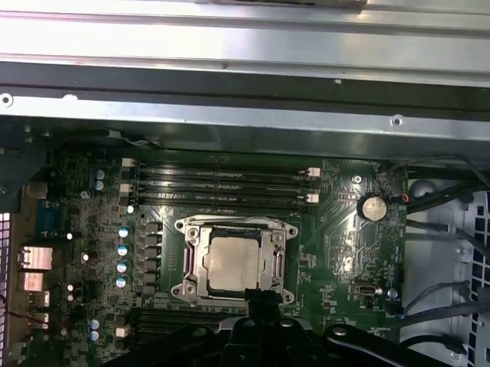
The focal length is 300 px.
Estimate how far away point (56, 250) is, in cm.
23.5
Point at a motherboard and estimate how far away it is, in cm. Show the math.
Location: (150, 244)
Endpoints: (19, 255), (402, 263)
Apparent size = √((402 − 19)² + (263 − 255)²) = 383 px
Actual size ≈ 30.9 cm
Depth = focal length × actual size ÷ apparent size = 300 × 30.9 ÷ 383 = 24.2 cm
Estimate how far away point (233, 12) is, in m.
0.285
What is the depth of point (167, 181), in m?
0.257
